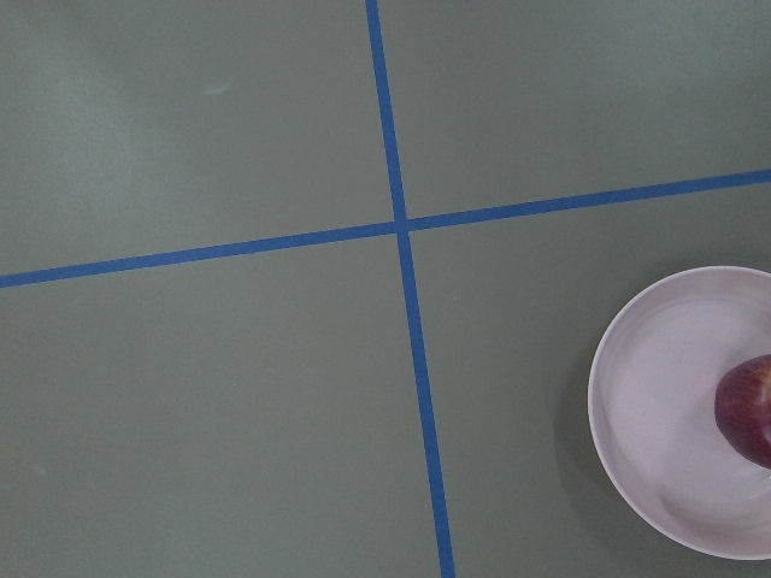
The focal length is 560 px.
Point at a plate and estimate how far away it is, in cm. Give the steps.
Pixel: (700, 322)
Endpoints: (679, 273), (679, 542)
Size in the image = 542 − 273 = 269 px
Physical size ≈ 18.7 cm
Distance from the camera = focal length × physical size / size in the image = 560 × 18.7 / 269 = 38.9 cm
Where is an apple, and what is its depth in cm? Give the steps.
Pixel: (742, 397)
Endpoints: (742, 363), (742, 454)
Size in the image = 454 − 363 = 91 px
Physical size ≈ 6.1 cm
Distance from the camera = focal length × physical size / size in the image = 560 × 6.1 / 91 = 37.5 cm
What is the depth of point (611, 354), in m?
0.41
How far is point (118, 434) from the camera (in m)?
0.44
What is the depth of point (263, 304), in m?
0.45
